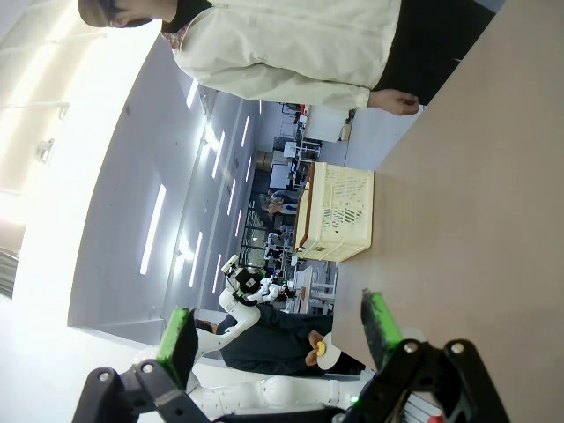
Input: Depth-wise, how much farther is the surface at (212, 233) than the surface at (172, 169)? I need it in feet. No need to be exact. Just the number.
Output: 3
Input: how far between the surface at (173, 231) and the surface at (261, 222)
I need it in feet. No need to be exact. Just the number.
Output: 5
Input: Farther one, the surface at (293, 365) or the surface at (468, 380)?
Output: surface at (293, 365)
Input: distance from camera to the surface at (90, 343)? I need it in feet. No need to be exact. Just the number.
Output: 6
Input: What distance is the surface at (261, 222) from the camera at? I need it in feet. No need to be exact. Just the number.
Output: 17
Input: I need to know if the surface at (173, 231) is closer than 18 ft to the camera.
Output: yes
